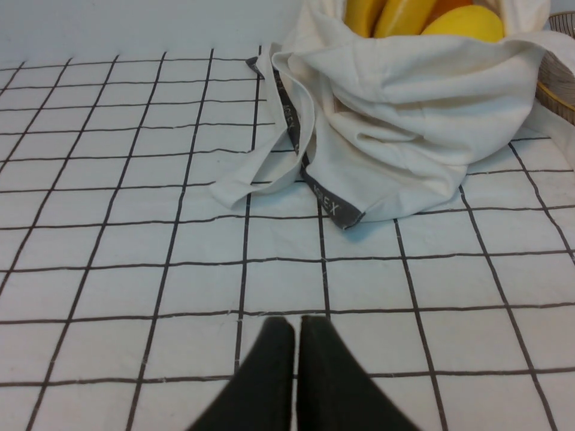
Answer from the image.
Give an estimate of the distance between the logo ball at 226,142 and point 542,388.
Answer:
The camera can't see the logo ball from here.
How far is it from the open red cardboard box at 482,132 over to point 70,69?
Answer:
I'd need a view that shows the open red cardboard box, and this one doesn't.
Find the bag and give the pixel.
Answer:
408,120
